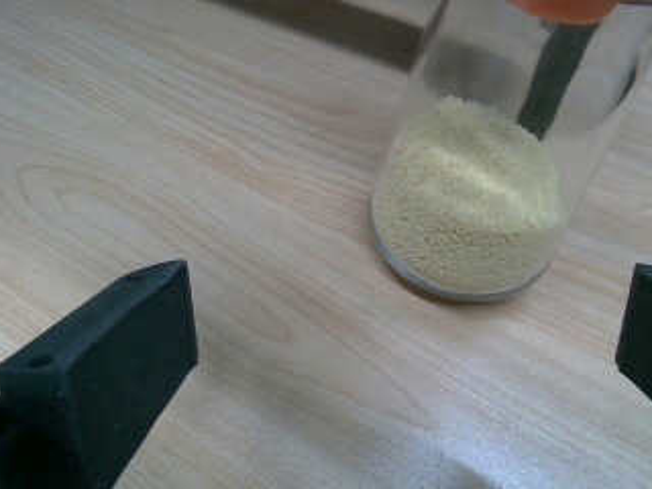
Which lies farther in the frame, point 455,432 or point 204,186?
point 204,186

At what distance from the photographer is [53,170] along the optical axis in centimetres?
13.3

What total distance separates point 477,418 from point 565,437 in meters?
0.02

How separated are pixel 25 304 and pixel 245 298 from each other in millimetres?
48

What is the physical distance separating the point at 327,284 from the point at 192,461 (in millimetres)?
50

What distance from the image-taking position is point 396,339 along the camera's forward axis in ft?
0.35

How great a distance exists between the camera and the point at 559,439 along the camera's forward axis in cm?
9.4

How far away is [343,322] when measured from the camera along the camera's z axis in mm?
109

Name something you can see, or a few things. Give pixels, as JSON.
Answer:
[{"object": "jar", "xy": [475, 194]}]

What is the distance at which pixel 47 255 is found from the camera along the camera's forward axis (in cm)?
11.5

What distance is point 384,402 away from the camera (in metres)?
0.10

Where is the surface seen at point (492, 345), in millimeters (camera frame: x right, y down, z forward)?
(42, 25, 108)

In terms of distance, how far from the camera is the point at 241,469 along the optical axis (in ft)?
0.29

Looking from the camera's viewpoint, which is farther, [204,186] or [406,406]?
[204,186]

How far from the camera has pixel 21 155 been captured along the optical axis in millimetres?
135

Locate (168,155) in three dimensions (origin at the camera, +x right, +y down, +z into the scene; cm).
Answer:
(-4.8, -2.7, 14.1)
